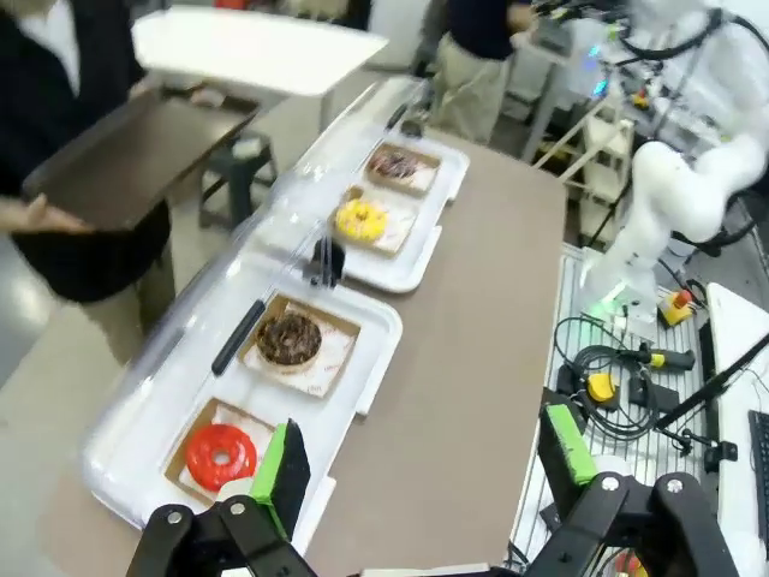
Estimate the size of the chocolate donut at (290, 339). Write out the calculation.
Real size ≈ 9.4 cm
Edges: (256, 340), (321, 340)
Size in the image = 321 − 256 = 65 px
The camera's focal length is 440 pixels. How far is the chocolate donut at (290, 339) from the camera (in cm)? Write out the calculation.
Distance from the camera = focal length × real size ÷ size in the image = 440 × 9.4 ÷ 65 = 63.6 cm
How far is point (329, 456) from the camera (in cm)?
54.0
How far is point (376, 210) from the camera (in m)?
0.809
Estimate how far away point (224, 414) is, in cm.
54.4
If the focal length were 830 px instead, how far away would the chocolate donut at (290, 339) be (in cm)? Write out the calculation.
Distance from the camera = focal length × real size ÷ size in the image = 830 × 9.4 ÷ 65 = 120.0 cm
